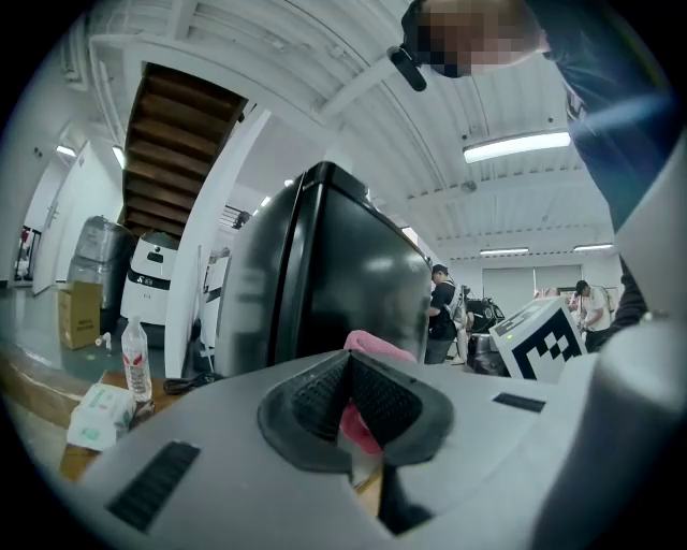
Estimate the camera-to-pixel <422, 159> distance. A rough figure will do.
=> It's roughly 1.8 m from the lens.
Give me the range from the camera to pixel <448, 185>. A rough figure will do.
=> About 2.1 m.
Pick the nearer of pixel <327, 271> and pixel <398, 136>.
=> Pixel <327, 271> is in front.
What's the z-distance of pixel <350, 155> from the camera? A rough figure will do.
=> About 1.5 m.
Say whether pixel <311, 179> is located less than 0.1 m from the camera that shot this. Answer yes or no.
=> no
